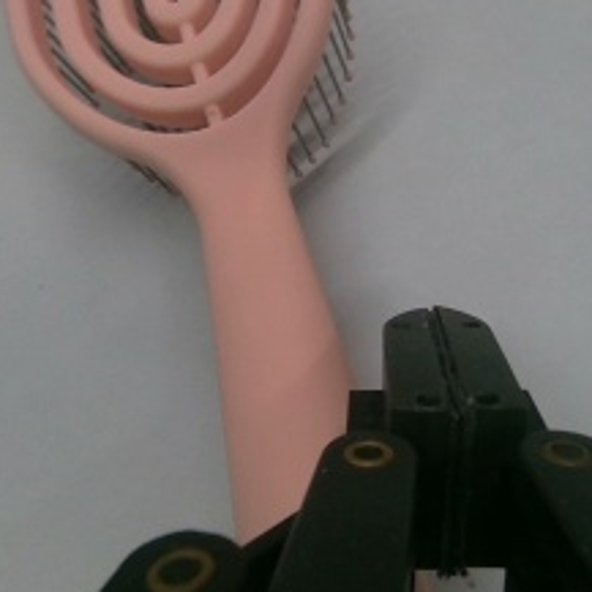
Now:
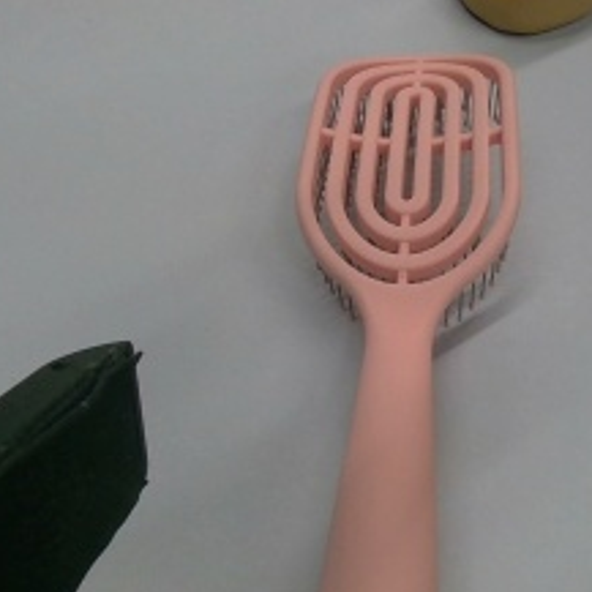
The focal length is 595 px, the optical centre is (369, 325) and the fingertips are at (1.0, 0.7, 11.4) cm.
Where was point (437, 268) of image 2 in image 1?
[255, 79]
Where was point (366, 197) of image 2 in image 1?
[121, 21]
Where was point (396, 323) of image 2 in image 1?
[225, 174]
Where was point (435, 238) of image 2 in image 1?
[236, 38]
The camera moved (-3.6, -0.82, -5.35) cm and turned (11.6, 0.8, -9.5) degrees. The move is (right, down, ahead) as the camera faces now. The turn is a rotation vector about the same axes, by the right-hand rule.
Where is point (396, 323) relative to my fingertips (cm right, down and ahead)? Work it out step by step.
Match in image 1: (225, 174)
Lens distortion: small
With the camera's turn undone = (225, 174) rotated by (-11.6, -0.8, 9.5) degrees = (237, 275)
Disparity in x = 237 - 396 = -159 px
Pixels from centre = 237 - 369 = -132 px
Depth = (focal length * move right - pixels from centre * move ahead) / disparity = (595 * (-3.6) - (-132) * (-5.35)) / (-159) = (-2142 - 706.2) / (-159) = -2848.2 / (-159) = 17.9 cm
Right of the camera = (x - centre x) * depth / focal length = (396 - 369) * 17.9 / 595 = 0.8 cm
Down from the camera = (y - centre y) * depth / focal length = (323 - 325) * 17.9 / 595 = -0.1 cm
Offset = (right, down, depth) - fingertips = (0.8, -0.1, 17.9) - (1.0, 0.7, 11.4) = (-0.2, -0.8, 6.5) cm
Would the fingertips close on that exact spot? no
